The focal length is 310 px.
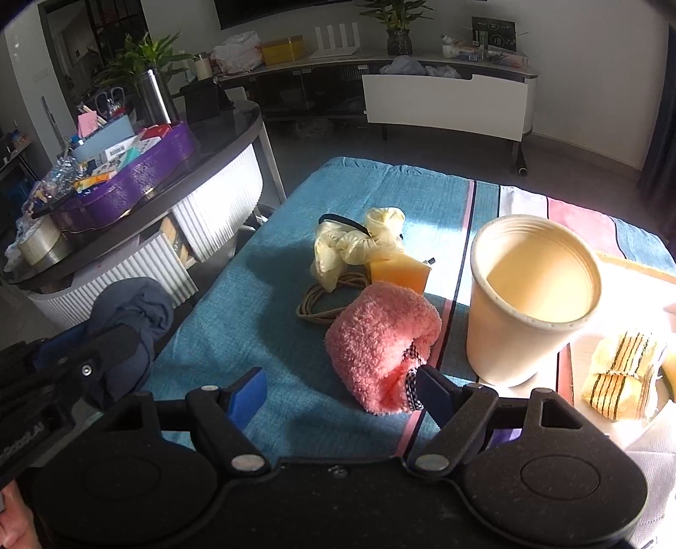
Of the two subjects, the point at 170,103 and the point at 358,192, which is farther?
the point at 170,103

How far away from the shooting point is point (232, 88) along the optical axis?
1180 millimetres

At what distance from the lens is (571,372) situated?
0.196 metres

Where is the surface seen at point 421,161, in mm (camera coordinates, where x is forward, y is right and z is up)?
(1168, 329, 546)

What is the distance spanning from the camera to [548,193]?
962 mm

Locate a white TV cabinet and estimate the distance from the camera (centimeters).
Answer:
[447, 105], 90.0 centimeters

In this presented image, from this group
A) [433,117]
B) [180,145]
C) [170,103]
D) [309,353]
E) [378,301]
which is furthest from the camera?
[433,117]

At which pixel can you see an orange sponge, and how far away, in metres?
(399, 270), 0.243 metres

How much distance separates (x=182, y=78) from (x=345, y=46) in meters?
0.943

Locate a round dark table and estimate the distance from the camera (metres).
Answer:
[237,126], 0.535 metres

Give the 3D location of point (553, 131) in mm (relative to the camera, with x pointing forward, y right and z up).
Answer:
(1096, 1023, 788)

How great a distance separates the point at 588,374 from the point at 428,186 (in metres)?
0.295

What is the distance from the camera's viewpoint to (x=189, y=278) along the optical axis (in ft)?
1.659

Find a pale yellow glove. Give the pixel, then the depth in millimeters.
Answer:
(359, 245), 247 millimeters

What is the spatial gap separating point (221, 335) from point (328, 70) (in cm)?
127.2

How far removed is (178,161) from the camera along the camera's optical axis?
1.440ft

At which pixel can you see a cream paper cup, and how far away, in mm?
[527, 295], 190 mm

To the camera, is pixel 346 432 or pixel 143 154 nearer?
pixel 346 432

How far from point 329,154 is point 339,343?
1292 mm

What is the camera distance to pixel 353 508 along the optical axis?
0.045 metres

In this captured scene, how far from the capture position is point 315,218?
14.58 inches

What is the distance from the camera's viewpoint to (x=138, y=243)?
1.532 feet

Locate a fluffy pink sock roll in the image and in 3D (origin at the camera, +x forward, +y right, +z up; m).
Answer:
(380, 342), at (0.185, 0.024, -0.028)
